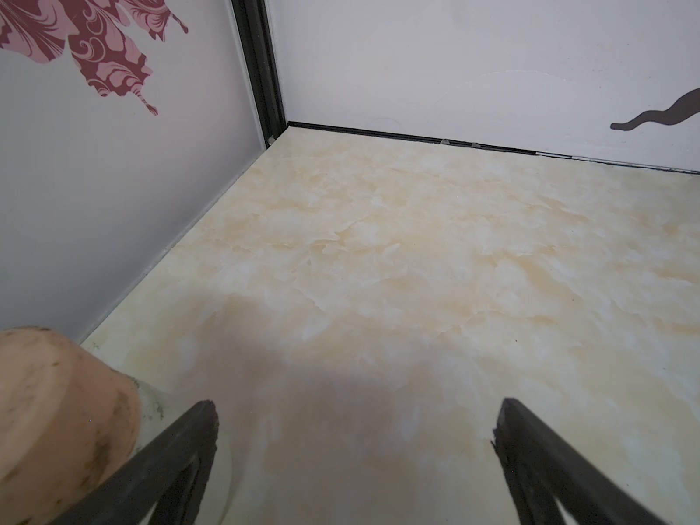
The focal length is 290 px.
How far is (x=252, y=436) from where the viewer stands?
0.17 m

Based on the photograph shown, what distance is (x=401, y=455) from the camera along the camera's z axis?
15.8 cm

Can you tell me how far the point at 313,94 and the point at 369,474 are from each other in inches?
18.12

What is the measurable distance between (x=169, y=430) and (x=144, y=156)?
0.33m

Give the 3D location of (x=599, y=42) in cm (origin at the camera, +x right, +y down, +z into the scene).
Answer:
(27.5, -22.7, 31.3)

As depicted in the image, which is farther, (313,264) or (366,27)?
(366,27)

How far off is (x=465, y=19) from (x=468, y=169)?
0.548 ft

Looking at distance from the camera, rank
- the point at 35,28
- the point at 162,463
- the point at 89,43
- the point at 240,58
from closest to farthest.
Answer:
the point at 162,463, the point at 35,28, the point at 89,43, the point at 240,58

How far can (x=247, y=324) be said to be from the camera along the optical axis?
20.8 cm

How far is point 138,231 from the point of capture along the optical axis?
1.015 feet

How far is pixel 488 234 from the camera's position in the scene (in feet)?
0.87

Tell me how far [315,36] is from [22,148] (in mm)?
340

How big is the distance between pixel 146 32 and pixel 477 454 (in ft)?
1.43

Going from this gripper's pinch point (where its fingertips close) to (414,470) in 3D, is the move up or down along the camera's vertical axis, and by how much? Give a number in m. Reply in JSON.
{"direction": "down", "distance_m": 0.053}

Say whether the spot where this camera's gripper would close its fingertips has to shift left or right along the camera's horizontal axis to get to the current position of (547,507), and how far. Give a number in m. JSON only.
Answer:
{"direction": "right", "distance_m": 0.051}

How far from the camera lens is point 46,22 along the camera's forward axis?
0.22 metres

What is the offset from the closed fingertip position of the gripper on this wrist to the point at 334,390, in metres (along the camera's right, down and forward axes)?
(-0.010, 0.024, 0.082)

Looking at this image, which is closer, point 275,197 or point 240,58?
point 275,197

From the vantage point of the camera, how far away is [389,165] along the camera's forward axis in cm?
34.0

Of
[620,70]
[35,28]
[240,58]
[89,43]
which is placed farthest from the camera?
[240,58]

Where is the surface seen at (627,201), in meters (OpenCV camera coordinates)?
(0.284, -0.059, 0.296)

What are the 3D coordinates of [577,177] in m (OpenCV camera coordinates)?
(0.255, -0.089, 0.323)

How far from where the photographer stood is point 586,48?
0.32 meters

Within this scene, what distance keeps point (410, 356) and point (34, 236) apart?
1.016 ft

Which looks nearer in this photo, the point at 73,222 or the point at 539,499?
the point at 539,499

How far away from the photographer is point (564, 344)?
19.7 centimetres

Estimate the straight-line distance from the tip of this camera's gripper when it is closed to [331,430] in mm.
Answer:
80
